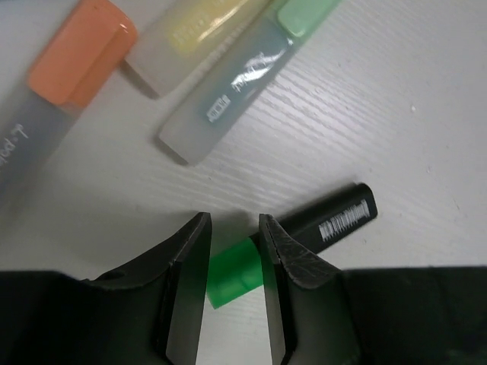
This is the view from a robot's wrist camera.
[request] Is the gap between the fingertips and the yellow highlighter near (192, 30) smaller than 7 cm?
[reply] No.
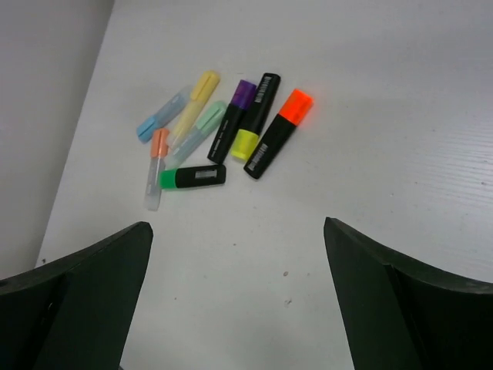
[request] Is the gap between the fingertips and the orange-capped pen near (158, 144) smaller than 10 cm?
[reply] No.
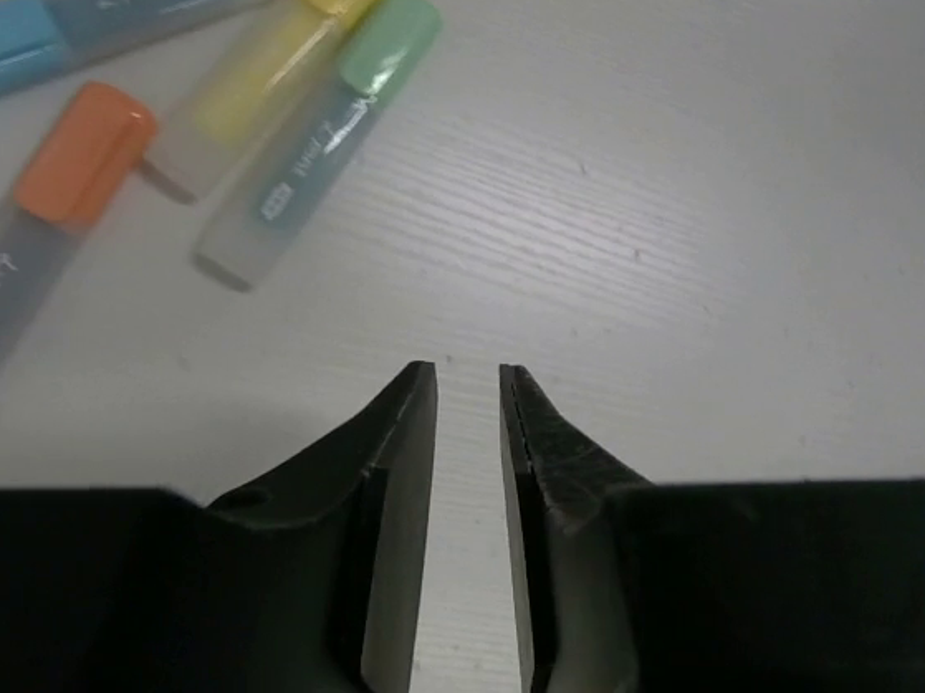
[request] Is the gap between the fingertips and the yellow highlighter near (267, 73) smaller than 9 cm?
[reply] No.
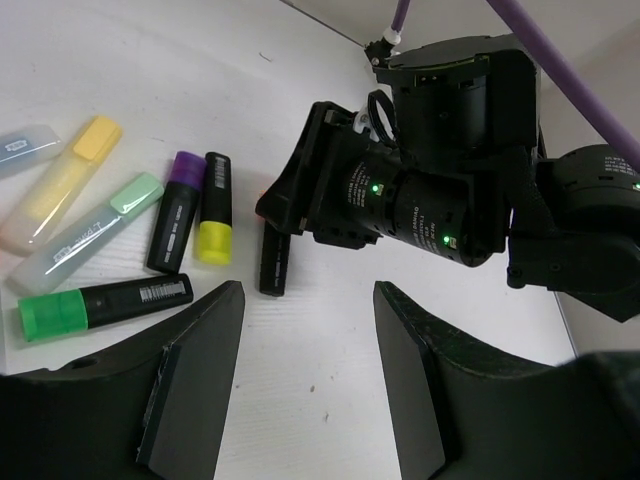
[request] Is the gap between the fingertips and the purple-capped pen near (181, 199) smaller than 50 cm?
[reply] Yes.
